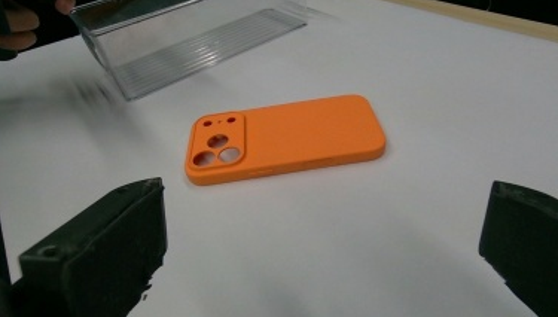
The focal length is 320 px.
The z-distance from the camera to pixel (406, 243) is 186 millimeters.
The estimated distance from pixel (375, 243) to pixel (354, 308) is 41 millimeters.
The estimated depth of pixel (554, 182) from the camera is 201 millimeters.
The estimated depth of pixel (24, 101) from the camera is 381 millimeters.
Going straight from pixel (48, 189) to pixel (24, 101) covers 180 millimeters.
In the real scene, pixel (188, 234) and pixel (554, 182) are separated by 240 millimeters, point to point.
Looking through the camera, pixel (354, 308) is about 164 millimeters away.
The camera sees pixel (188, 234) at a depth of 215 millimeters.
